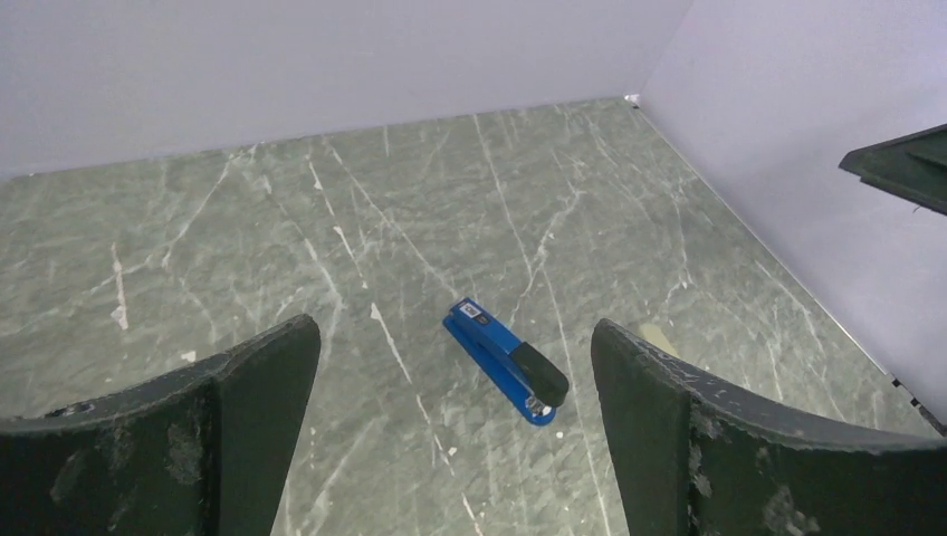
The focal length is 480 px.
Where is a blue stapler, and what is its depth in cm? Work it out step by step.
Location: (517, 367)
Edge pixels: (453, 305), (555, 407)
Size in pixels = sqrt((555 - 453)**2 + (407 - 305)**2) = 144 px
Physical size ~ 14.5 cm
Distance = focal length * physical size / size in pixels = 480 * 14.5 / 144 = 48.3 cm
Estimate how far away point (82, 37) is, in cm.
44.5
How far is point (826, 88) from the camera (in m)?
0.672
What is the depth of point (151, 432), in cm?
7.2
